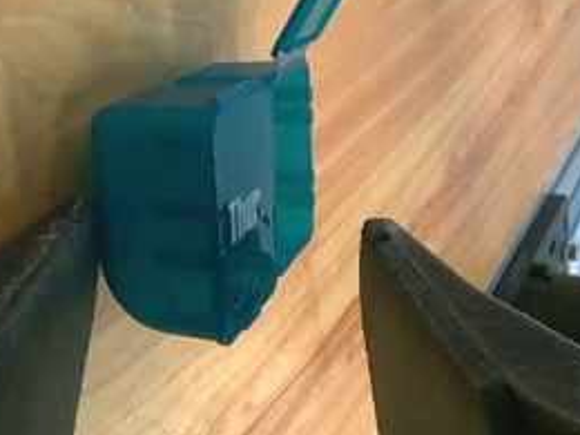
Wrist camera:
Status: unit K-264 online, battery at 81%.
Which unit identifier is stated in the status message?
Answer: K-264
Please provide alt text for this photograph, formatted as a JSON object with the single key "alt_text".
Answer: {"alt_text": "Translucent teal plastic case with an open flap between dark gripper fingers above a wood-grained surface"}
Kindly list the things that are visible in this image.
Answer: Teal plastic case, two dark gripper fingers, wood-grained surface
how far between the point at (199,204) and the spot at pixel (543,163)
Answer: 38.8 cm.
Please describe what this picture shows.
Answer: The picture shows a translucent teal plastic case with an open flap and white lettering beginning with "Thu", positioned between two dark gripper fingers over a wood-grained surface.
